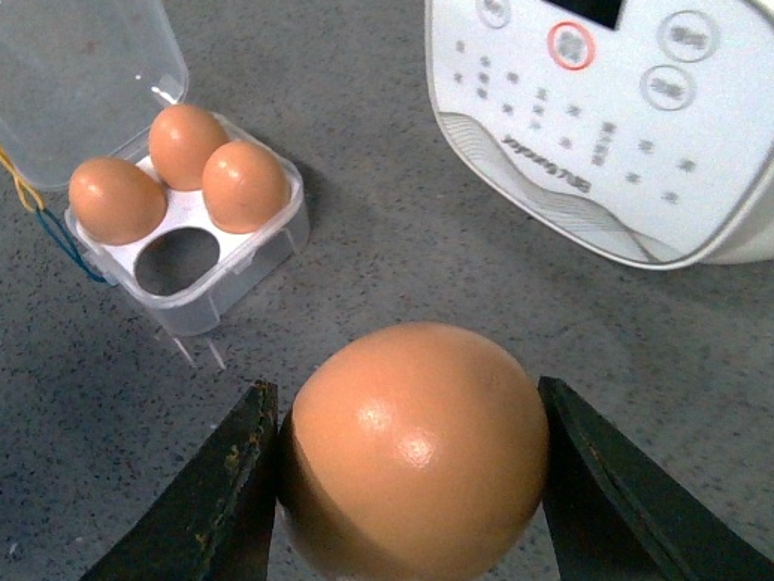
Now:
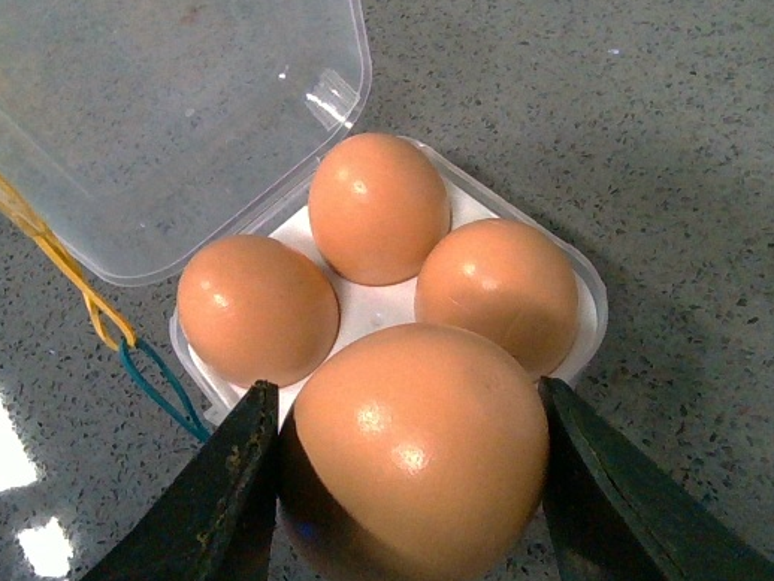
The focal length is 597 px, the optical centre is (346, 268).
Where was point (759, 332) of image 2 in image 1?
[404, 214]
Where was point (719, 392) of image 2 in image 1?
[379, 243]
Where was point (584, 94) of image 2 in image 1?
[336, 96]
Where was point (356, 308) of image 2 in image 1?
[175, 203]
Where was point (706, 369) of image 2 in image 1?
[374, 234]
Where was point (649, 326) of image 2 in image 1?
[350, 215]
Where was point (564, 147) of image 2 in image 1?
[320, 125]
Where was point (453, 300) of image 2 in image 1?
[217, 182]
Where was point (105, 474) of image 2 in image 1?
[23, 322]
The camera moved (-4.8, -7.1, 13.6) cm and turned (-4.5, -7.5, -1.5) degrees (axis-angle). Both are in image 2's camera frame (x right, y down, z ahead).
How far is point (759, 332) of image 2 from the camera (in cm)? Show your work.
Same point in image 1: (404, 214)
Lens distortion: small
With the camera's turn undone = (404, 214) rotated by (4.5, 7.5, 1.5) degrees = (488, 167)
Disparity in x = 488 - 759 = -271 px
Pixels from centre = 488 - 346 = 142 px
Depth = (focal length * move right - pixels from centre * move ahead) / disparity = (597 * (-4.8) - 142 * 13.6) / (-271) = (-2865.6 - 1931.2) / (-271) = -4796.8 / (-271) = 17.7 cm
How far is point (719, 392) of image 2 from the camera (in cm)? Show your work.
Same point in image 1: (379, 243)
Lens distortion: small
With the camera's turn undone = (379, 243) rotated by (4.5, 7.5, 1.5) degrees = (460, 197)
Disparity in x = 460 - 719 = -259 px
Pixels from centre = 460 - 346 = 114 px
Depth = (focal length * move right - pixels from centre * move ahead) / disparity = (597 * (-4.8) - 114 * 13.6) / (-259) = (-2865.6 - 1550.4) / (-259) = -4416 / (-259) = 17.1 cm
